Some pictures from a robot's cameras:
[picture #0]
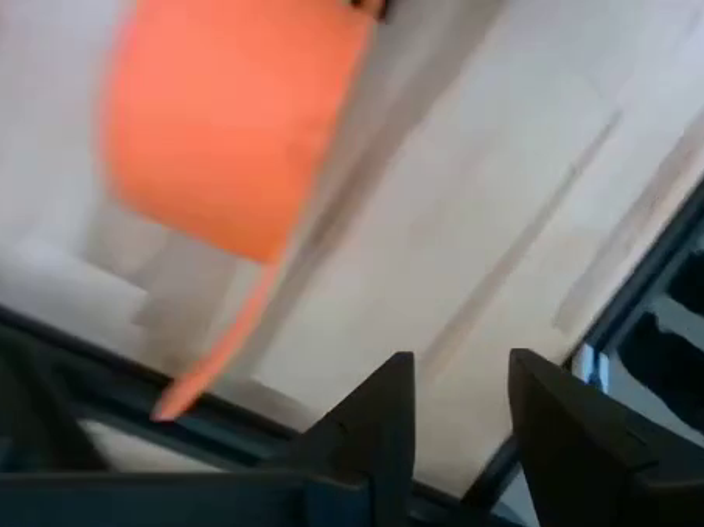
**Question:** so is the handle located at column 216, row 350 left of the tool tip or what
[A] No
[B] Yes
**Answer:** B

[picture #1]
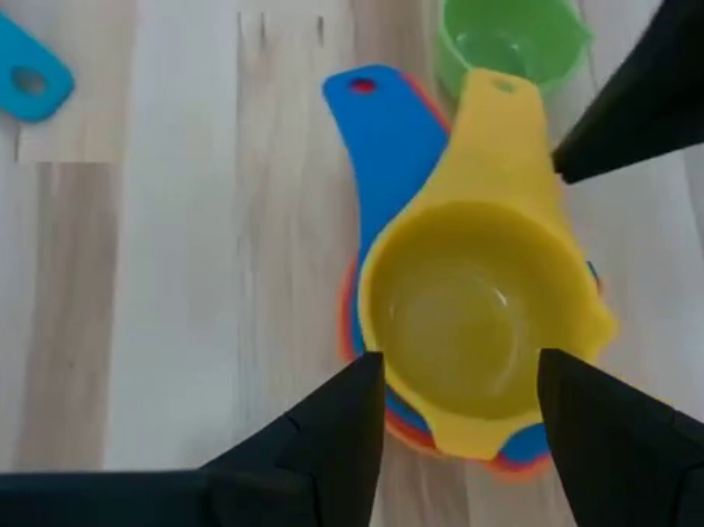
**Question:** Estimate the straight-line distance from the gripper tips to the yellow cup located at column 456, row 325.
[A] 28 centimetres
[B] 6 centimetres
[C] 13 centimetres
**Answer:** B

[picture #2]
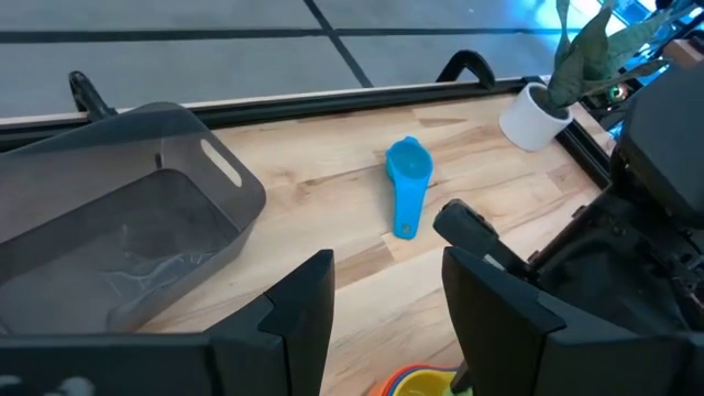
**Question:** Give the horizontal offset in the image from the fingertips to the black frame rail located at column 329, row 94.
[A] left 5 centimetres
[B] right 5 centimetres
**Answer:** A

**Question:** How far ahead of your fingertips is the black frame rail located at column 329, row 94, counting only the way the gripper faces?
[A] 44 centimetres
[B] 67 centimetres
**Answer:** A

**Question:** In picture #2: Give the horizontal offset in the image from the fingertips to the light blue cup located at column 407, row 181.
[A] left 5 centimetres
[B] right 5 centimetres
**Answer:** B

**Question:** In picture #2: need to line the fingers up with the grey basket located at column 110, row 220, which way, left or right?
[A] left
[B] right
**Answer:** A

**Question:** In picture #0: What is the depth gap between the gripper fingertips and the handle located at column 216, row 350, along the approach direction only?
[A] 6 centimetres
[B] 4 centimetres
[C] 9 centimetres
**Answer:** C

